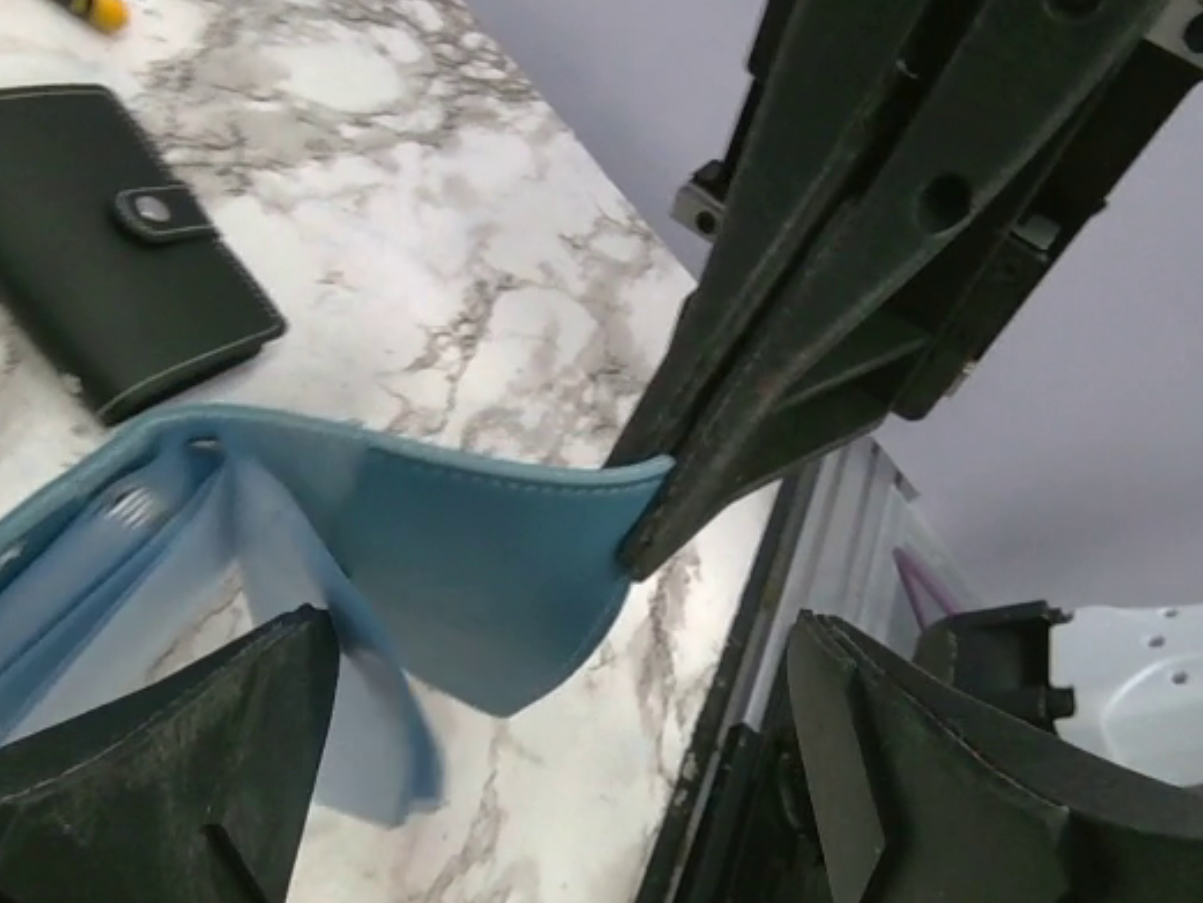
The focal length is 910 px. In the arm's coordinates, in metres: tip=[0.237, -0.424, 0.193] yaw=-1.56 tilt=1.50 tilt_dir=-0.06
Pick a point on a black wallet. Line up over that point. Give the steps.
Black wallet: pixel (42, 181)
Going straight down, the gripper lands at: (175, 846)
Gap right in the image ≈ -0.101 m
Gap up in the image ≈ 0.180 m
Image right, in the arm's axes = (cos(yaw), sin(yaw)) = (cos(-1.56), sin(-1.56)) = (0.011, -1.000)
Image up, in the arm's axes = (-sin(yaw), cos(yaw)) = (1.000, 0.011)
Move = gap right * image right + gap up * image up = -0.101 * (0.011, -1.000) + 0.180 * (1.000, 0.011) = (0.179, 0.103) m
New position = tip + move = (0.237, -0.424) + (0.179, 0.103) = (0.416, -0.321) m
Distance to move = sqrt(0.179^2 + 0.103^2) = 0.207 m
Lined up before the move (within 0.02 m)? 0.207 >= 0.02, so no
